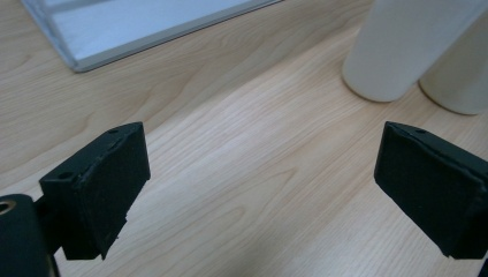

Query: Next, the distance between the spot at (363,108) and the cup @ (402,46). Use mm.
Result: Around 63 millimeters
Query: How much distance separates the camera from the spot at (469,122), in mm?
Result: Around 244 millimeters
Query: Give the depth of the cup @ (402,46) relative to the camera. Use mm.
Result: Around 193 millimeters
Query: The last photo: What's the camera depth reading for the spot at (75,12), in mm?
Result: Around 254 millimeters
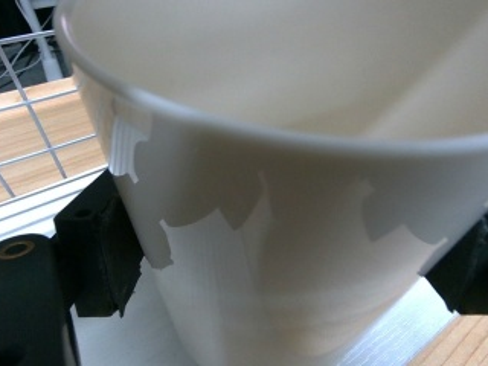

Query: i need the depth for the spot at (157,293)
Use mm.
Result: Around 131 millimeters
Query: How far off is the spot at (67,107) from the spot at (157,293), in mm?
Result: Around 175 millimeters
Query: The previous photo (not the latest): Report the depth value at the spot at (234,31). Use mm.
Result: Around 285 millimeters
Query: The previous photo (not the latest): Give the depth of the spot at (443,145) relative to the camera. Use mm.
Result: Around 72 millimeters
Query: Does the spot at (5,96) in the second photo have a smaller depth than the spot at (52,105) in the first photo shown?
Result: No
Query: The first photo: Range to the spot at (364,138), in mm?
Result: Around 218 millimeters
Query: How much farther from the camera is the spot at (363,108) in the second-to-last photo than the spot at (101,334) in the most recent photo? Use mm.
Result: 116 millimeters
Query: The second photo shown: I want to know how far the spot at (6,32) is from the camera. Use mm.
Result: Around 1487 millimeters
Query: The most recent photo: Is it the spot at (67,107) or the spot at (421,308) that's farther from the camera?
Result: The spot at (67,107)
